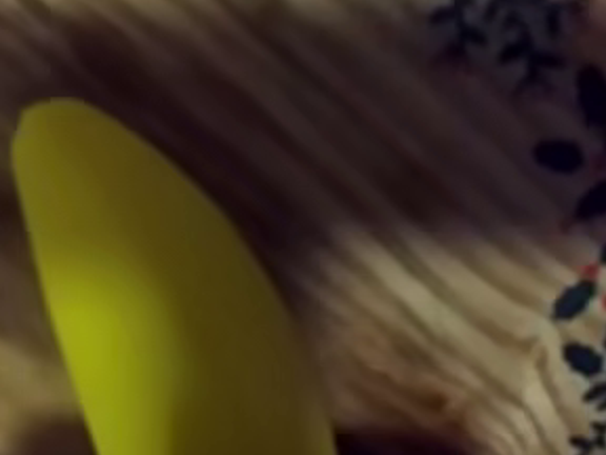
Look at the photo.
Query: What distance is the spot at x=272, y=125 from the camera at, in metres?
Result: Roughly 0.120 metres.
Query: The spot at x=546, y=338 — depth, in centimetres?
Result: I'd say 12.6 centimetres.
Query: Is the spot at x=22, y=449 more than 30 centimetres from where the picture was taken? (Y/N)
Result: N
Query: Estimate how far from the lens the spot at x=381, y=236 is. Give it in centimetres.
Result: About 12.4 centimetres.
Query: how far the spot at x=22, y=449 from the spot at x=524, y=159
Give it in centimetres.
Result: It's about 10.2 centimetres.
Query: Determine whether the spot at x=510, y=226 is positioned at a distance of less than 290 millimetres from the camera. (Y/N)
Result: Y
